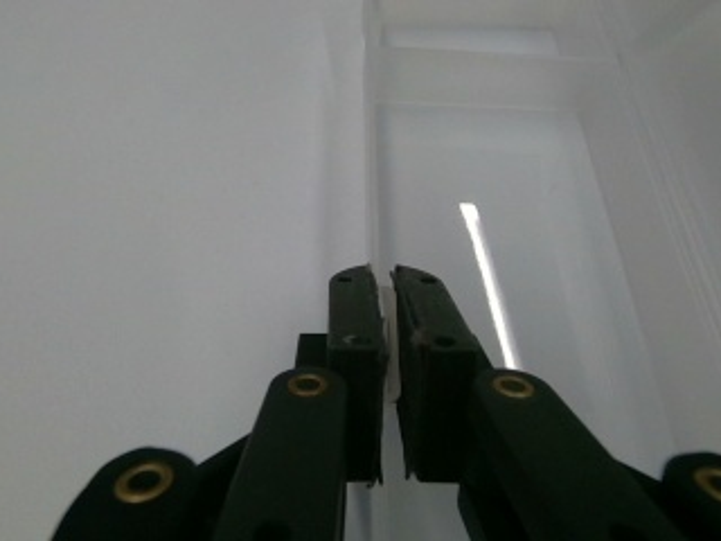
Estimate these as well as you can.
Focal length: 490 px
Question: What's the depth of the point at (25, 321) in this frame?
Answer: 11.8 cm

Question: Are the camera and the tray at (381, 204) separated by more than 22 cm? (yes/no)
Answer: no

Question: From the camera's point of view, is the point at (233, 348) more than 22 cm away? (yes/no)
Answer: no

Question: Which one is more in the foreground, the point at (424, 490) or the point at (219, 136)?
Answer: the point at (424, 490)

